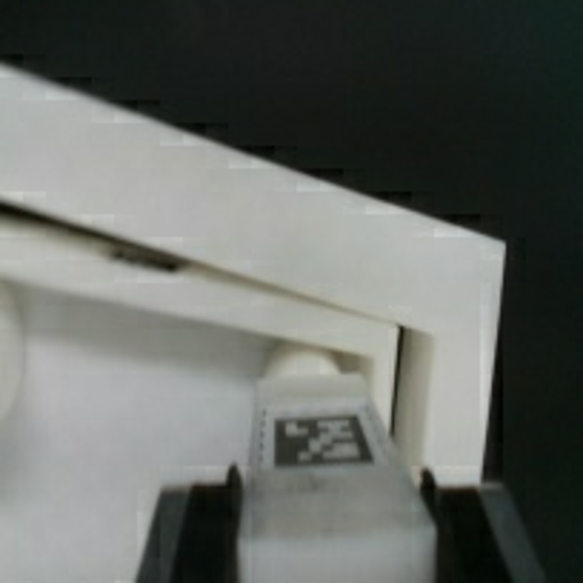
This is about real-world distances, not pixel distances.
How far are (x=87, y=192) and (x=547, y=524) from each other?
0.587ft

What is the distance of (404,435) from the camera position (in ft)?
0.477

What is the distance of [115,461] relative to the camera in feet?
0.539

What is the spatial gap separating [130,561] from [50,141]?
0.286ft

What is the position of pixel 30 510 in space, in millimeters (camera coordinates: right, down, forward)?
(-93, 44, 164)

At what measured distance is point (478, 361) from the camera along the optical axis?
0.142 m

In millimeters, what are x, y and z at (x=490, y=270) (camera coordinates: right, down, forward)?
(63, -4, 141)

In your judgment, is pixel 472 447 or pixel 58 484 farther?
pixel 58 484

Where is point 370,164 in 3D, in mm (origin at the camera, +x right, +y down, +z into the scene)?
(29, -26, 164)

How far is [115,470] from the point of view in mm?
165

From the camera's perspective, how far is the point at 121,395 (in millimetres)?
163

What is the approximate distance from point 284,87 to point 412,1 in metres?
0.050

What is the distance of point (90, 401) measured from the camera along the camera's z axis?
0.163 metres

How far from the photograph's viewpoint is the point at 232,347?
0.164m

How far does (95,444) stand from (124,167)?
0.205 feet

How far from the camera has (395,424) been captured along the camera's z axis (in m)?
0.147

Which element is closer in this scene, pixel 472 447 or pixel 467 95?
pixel 472 447

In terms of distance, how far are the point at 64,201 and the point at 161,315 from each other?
4.0cm

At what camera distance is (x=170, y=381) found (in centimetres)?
16.4

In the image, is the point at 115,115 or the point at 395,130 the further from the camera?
the point at 395,130

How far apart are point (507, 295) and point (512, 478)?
0.040 metres
